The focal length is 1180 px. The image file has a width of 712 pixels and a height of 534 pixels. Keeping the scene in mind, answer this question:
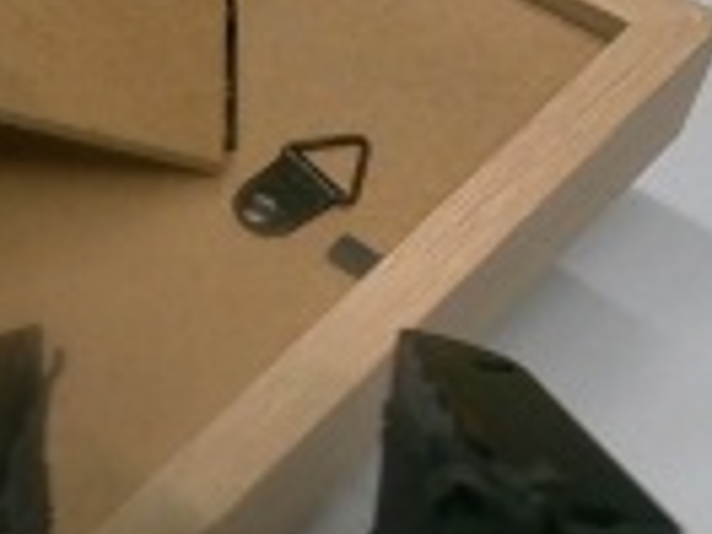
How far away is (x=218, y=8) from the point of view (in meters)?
0.17

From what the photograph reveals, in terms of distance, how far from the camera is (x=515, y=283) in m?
0.16

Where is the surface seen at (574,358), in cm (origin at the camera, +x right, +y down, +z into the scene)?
(3.2, 1.4, 18.7)

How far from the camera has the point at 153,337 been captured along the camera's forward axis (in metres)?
0.14

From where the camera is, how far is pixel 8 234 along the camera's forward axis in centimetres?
14.8

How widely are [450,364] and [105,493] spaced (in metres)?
0.05

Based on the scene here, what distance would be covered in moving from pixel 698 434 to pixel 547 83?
0.180ft

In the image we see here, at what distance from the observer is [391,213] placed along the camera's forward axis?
0.16 metres

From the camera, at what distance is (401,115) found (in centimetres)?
16.8

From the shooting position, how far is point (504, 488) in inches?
3.12

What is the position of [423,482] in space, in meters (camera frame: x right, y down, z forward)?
(0.005, 0.017, 0.093)

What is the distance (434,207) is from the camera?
0.16m

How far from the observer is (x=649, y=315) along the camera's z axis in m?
0.20

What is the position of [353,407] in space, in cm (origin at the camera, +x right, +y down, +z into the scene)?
(-0.1, 1.6, 13.6)
